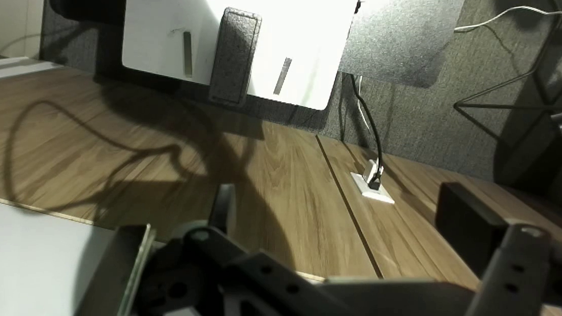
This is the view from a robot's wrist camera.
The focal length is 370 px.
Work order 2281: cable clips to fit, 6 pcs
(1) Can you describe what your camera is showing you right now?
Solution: I see a wood-grain surface with a dark grey textured area beyond it, where there are white panels with slots and a dark strip between them. A small white square plate with a black cable sits on the wood, and shadows fall across it. Dark gripper parts fill the bottom of the view.
(2) Identify whichever of the dark block at (236, 57) and the spot at pixel (435, 79) lies farther from the camera. Answer in JSON.
Solution: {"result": "spot at pixel (435, 79)"}
(3) What's the z-distance of the spot at pixel (317, 140) from the camera? Use millimetres. Answer in JSON.
Solution: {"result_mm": 1221}
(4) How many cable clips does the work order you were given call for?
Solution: 6 pcs
(5) What depth does the camera see the spot at pixel (287, 261) at? Use millimetres. Answer in JSON.
Solution: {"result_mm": 540}
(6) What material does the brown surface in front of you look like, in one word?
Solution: Wood
